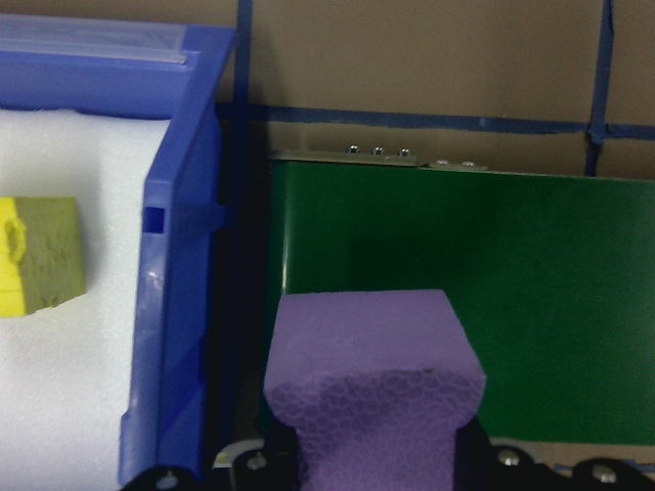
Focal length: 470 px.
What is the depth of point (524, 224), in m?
0.234
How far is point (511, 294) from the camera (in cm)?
23.6
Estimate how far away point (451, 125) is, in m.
0.292
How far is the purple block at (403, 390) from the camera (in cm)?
12.9
